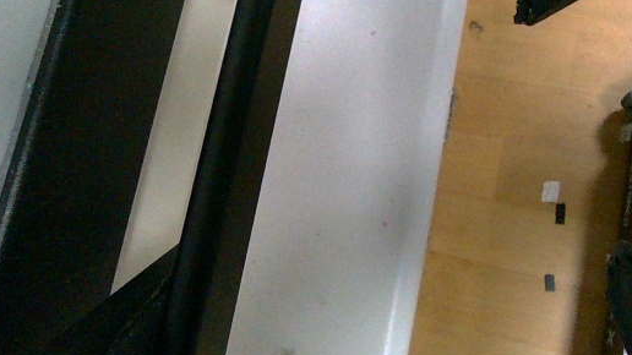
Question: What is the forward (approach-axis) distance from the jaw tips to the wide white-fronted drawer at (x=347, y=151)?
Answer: 5.2 inches.

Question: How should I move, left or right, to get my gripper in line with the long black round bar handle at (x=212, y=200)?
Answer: Left.

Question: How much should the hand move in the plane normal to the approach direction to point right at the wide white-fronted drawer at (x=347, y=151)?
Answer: 0.6 inches left / 2.5 inches down.

